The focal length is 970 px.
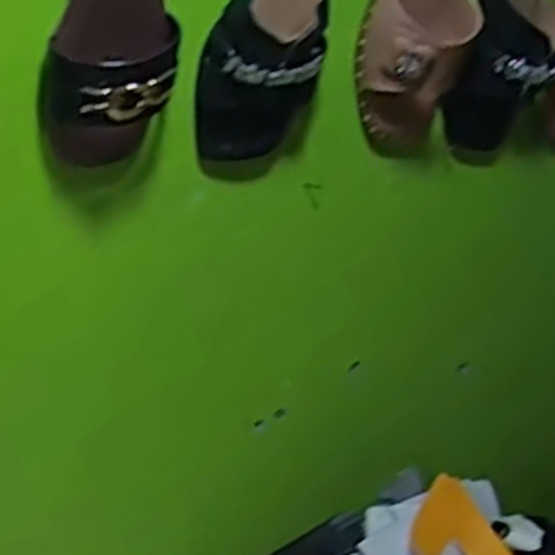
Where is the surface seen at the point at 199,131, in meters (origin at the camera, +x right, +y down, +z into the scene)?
(-0.061, -0.114, 0.758)

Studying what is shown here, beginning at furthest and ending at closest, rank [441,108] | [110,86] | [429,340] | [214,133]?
[429,340]
[441,108]
[214,133]
[110,86]

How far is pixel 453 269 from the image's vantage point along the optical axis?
1.32 metres

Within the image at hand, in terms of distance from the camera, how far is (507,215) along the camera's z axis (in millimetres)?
1168

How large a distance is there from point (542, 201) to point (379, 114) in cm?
39.5

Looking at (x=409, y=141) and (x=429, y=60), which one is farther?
(x=409, y=141)

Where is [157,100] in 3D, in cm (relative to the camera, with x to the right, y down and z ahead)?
(-8.3, -12.2, 66.3)

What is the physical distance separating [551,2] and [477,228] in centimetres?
42.5

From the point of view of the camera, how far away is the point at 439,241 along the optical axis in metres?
1.24

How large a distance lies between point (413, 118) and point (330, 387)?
0.64 metres

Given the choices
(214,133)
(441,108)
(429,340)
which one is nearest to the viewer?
(214,133)

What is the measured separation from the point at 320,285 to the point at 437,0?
0.51 meters

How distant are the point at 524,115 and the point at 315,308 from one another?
1.563 ft

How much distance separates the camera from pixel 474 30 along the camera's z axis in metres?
0.76

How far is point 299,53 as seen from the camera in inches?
28.17

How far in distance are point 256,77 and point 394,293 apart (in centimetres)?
68.3

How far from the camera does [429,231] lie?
1.20 metres

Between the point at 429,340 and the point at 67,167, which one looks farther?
the point at 429,340

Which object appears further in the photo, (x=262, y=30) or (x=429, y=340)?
(x=429, y=340)

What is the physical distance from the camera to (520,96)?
847 millimetres

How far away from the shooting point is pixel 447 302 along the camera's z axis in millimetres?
1436

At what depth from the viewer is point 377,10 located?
0.76 m

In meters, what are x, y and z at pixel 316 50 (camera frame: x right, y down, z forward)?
(0.029, -0.171, 0.736)
